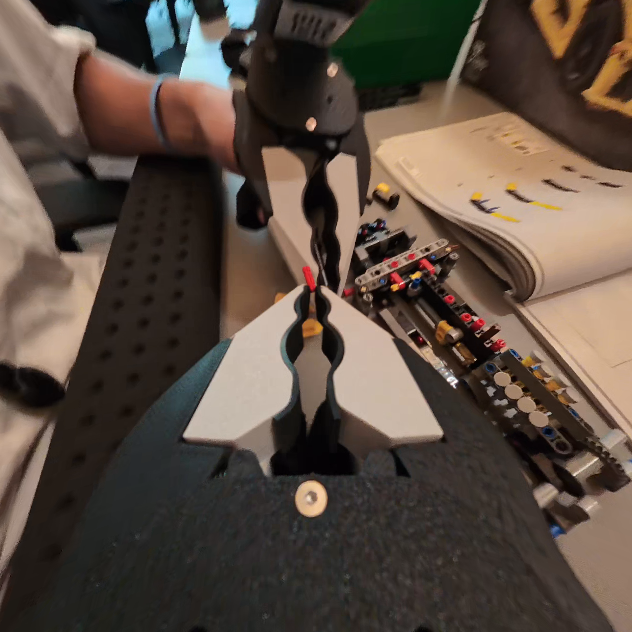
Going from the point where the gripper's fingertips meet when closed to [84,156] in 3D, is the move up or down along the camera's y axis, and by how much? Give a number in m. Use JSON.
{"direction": "up", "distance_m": 0.177}

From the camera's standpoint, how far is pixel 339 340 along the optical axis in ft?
0.32

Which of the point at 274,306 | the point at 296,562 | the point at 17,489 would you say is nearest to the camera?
the point at 296,562

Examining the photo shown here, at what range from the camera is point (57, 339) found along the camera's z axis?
0.676 feet

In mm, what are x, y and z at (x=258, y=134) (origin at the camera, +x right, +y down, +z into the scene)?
(-34, -107, 157)

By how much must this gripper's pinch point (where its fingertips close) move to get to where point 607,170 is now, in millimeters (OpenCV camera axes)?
(302, -135, 122)

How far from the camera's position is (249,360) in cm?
8.6

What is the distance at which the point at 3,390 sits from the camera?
15.6 centimetres

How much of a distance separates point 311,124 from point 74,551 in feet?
0.67

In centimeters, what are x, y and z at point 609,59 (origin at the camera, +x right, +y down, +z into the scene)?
(29.7, -26.0, 26.8)

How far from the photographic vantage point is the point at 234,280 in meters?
0.24

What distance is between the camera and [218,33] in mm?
580

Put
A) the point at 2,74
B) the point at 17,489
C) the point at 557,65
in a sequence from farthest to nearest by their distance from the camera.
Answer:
the point at 557,65, the point at 2,74, the point at 17,489

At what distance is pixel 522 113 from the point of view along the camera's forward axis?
1.163 ft

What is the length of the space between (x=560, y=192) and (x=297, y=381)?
0.32m

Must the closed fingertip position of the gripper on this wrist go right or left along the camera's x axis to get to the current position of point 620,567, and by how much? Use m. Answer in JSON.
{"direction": "right", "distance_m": 0.157}

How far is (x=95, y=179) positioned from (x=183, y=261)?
266mm

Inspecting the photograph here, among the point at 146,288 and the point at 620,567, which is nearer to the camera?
the point at 620,567

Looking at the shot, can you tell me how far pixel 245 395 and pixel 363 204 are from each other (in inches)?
6.19

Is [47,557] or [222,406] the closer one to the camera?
[222,406]

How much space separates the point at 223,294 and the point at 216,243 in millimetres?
55

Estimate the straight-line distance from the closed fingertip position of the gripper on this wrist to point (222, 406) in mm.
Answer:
93

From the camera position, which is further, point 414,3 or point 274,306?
point 414,3

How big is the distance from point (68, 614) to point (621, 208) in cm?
36.1

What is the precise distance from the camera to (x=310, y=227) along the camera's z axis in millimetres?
166

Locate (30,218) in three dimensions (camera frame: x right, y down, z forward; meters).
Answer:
(-0.228, -0.078, 0.212)

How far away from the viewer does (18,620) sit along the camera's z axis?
120 mm
